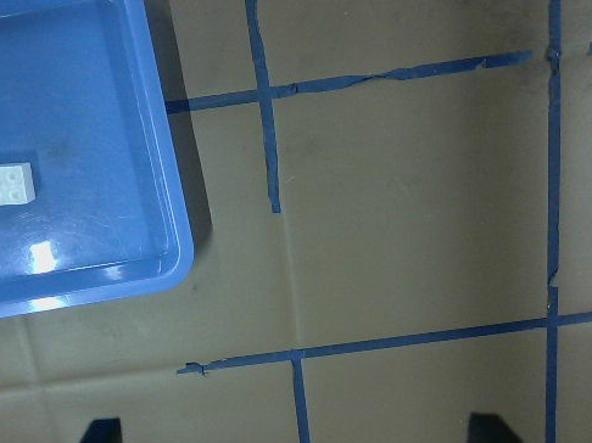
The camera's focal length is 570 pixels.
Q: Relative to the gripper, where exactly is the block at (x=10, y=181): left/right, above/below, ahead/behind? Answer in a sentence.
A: It's 21cm to the left, 6cm up and 31cm forward.
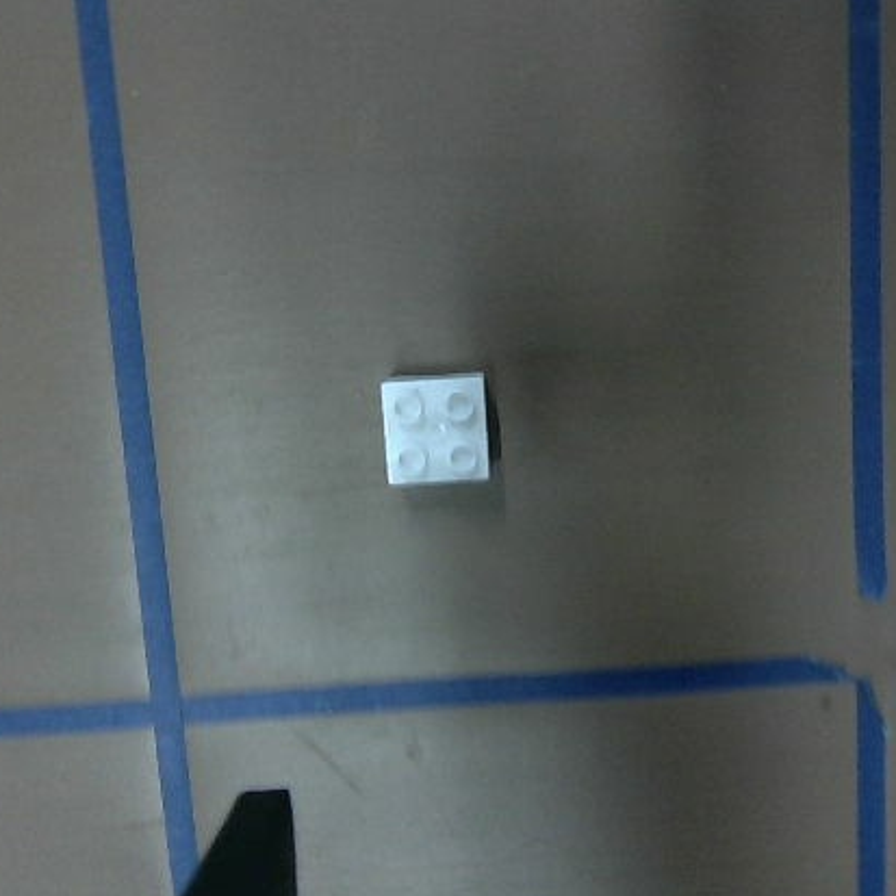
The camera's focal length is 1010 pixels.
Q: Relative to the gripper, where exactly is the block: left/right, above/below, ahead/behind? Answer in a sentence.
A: It's 4cm to the left, 5cm up and 16cm forward.
